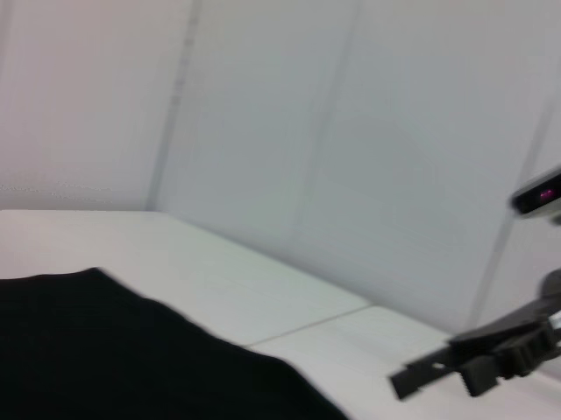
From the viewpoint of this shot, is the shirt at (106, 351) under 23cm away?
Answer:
No.
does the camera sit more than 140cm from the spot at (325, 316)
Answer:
No.
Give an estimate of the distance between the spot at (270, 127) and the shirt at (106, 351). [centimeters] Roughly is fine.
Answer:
Roughly 68cm.
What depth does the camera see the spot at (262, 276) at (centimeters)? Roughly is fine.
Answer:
Roughly 96cm.
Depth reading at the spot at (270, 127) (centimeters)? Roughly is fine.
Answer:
Roughly 113cm.
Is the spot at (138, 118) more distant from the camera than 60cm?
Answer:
Yes.
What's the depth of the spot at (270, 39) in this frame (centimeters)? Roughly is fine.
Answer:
Roughly 112cm.
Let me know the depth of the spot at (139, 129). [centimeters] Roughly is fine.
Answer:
Roughly 118cm.
